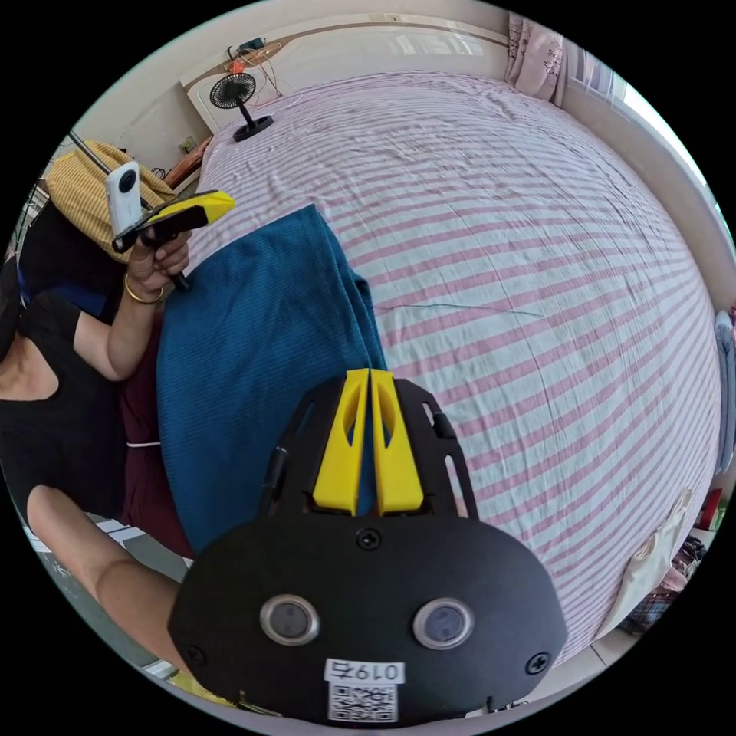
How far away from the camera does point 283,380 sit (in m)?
0.238

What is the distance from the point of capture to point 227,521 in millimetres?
216

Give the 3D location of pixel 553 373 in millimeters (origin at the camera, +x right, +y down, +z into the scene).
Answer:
(221, -2, 207)

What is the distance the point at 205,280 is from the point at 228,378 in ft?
0.628

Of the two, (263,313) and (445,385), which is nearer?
(445,385)

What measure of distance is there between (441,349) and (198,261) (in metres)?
0.499

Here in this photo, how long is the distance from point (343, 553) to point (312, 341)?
0.225 meters

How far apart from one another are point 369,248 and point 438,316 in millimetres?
134

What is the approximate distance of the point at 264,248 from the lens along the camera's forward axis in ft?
0.911

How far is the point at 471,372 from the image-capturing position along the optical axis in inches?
8.77

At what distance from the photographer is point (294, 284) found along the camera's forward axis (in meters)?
0.263

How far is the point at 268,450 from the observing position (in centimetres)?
22.9

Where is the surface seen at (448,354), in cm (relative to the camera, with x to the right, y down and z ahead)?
(8.5, -2.3, 22.9)

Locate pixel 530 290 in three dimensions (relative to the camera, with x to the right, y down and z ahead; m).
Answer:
(0.210, -0.110, 0.226)

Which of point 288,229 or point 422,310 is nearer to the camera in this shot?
point 422,310

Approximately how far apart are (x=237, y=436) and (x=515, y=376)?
0.343m

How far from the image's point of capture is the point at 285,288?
26.4cm

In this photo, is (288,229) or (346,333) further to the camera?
(288,229)

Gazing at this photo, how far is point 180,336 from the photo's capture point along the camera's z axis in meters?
0.268

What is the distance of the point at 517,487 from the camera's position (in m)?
0.194

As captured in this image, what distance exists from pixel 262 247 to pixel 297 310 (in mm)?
144
